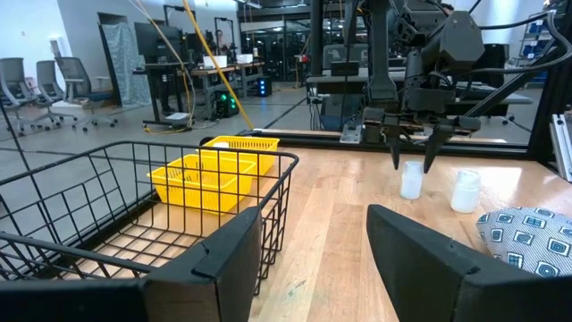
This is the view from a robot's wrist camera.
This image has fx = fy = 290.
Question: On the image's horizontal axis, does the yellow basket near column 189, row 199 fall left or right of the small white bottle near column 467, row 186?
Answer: left

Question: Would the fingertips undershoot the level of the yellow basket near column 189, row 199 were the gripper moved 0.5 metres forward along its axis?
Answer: No.

